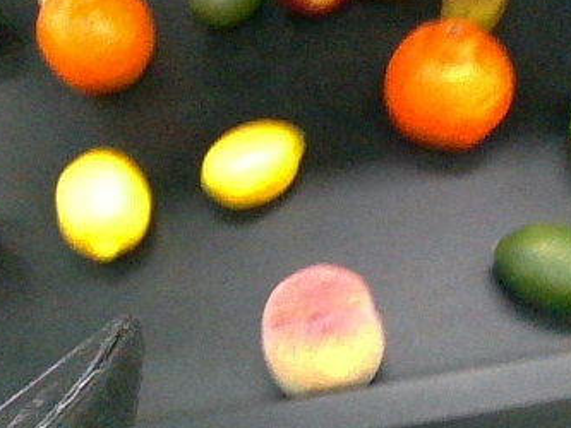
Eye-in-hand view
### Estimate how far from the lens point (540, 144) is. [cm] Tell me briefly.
The image puts point (540, 144) at a depth of 48.7 cm.

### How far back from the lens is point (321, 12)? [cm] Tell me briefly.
Point (321, 12) appears at a camera distance of 59.4 cm.

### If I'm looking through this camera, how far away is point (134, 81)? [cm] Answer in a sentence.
Relative to the camera, point (134, 81) sits at a depth of 58.7 cm.

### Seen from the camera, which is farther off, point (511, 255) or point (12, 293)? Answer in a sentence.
Depth comparison of point (511, 255) and point (12, 293): the farther is point (12, 293).

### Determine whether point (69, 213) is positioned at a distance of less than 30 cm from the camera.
No.

